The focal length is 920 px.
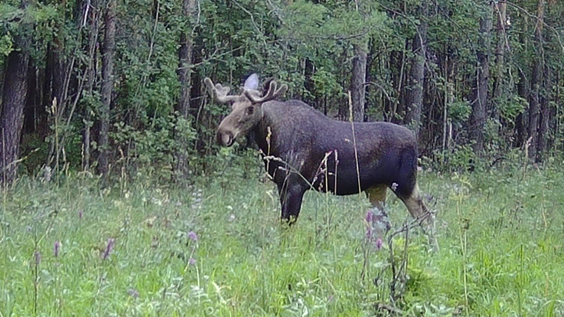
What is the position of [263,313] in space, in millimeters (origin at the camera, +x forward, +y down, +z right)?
(4574, 768, -93)

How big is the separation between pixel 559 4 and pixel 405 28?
809 cm

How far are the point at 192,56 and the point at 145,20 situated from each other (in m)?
2.13

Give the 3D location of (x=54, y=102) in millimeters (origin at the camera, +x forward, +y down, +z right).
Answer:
(6949, -422, -1706)

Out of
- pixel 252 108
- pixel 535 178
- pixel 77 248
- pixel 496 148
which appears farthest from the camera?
pixel 496 148

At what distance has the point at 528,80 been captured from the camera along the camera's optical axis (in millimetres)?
32786

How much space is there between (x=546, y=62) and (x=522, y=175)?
19703mm

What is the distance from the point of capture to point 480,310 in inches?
189

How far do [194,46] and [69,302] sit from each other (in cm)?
1792

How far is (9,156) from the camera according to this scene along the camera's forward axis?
15.5 metres

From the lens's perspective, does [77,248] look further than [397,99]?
No

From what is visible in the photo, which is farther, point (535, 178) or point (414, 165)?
point (535, 178)

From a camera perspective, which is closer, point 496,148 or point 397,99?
point 496,148

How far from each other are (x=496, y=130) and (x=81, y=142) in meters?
11.6

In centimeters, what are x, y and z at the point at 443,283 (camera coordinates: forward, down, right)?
(527, 72, 93)

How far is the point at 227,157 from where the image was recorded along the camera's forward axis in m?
14.6

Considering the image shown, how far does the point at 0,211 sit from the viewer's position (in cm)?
756

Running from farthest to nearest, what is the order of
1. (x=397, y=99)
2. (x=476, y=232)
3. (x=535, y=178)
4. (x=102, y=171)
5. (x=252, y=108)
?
(x=397, y=99) → (x=102, y=171) → (x=535, y=178) → (x=252, y=108) → (x=476, y=232)

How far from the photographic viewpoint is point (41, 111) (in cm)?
2305

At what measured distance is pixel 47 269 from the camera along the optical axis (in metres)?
5.09

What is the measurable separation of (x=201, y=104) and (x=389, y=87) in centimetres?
871

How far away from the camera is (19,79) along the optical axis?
16356 mm

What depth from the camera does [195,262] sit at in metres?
5.11
